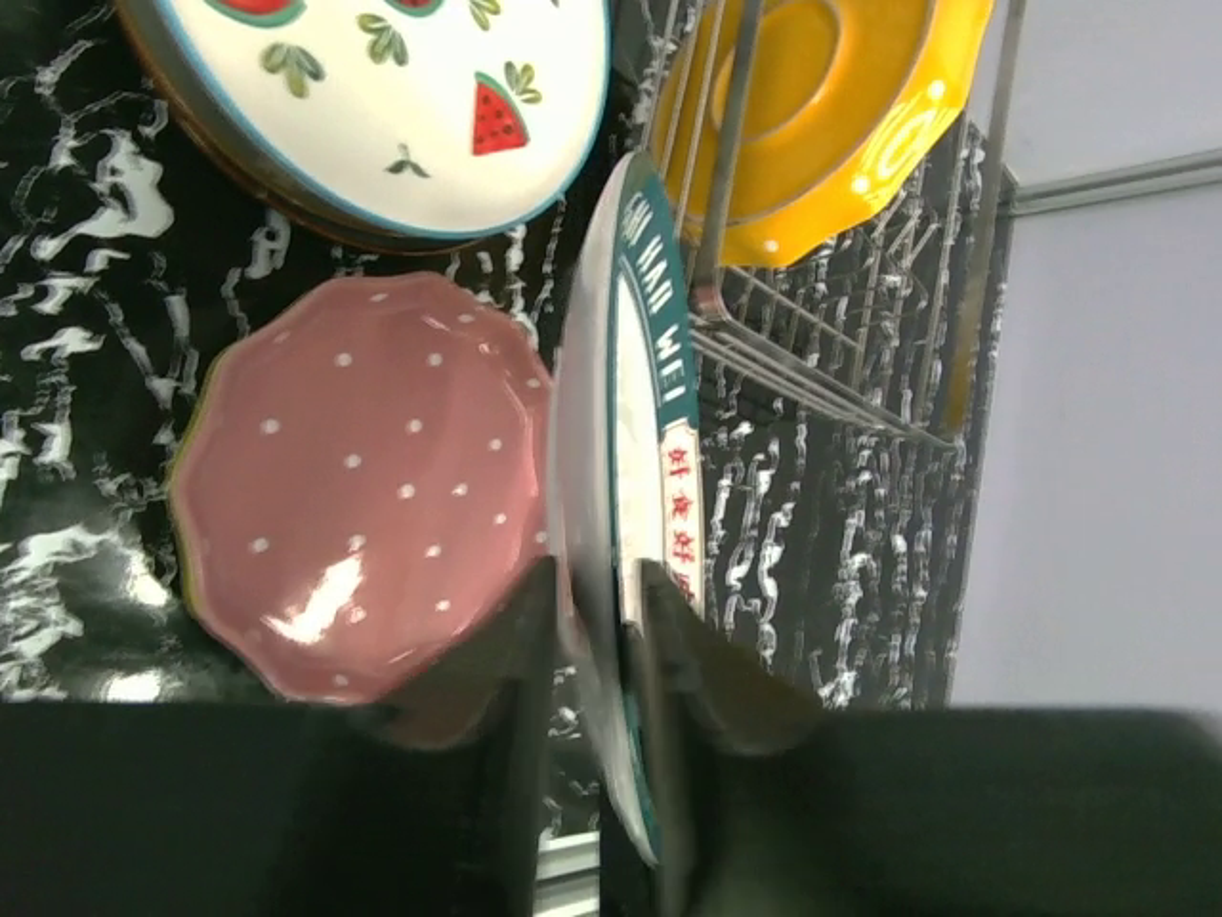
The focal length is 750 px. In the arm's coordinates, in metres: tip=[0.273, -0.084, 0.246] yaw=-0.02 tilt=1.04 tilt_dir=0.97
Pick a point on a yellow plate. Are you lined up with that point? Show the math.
Yellow plate: at (860, 81)
Spot straight below the gripper: (604, 562)
Error right in the picture ≈ 0.216 m
Error up in the picture ≈ 0.185 m
Picture right, in the arm's axes = (cos(yaw), sin(yaw)) = (cos(-0.02), sin(-0.02)) = (1.000, -0.020)
Picture up, in the arm's axes = (-sin(yaw), cos(yaw)) = (0.020, 1.000)
Move = error right * picture right + error up * picture up = 0.216 * (1.000, -0.020) + 0.185 * (0.020, 1.000) = (0.220, 0.181) m
New position = tip + move = (0.273, -0.084) + (0.220, 0.181) = (0.493, 0.097) m
Length of the move = sqrt(0.220^2 + 0.181^2) = 0.285 m
Lined up (within 0.02 m)? 0.285 >= 0.02, so no
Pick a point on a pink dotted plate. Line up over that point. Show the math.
Pink dotted plate: at (358, 476)
Spot straight below the gripper: (604, 562)
Error right in the picture ≈ 0.043 m, ignoring height (the point only appears left of the landing spot because of the viewpoint)
Error up in the picture ≈ 0.003 m
Picture right, in the arm's axes = (cos(yaw), sin(yaw)) = (cos(-0.02), sin(-0.02)) = (1.000, -0.020)
Picture up, in the arm's axes = (-sin(yaw), cos(yaw)) = (0.020, 1.000)
Move = error right * picture right + error up * picture up = 0.043 * (1.000, -0.020) + 0.003 * (0.020, 1.000) = (0.043, 0.002) m
New position = tip + move = (0.273, -0.084) + (0.043, 0.002) = (0.316, -0.082) m
Length of the move = sqrt(0.043^2 + 0.002^2) = 0.043 m
Lined up to begin with (within 0.02 m)? 0.043 >= 0.02, so no
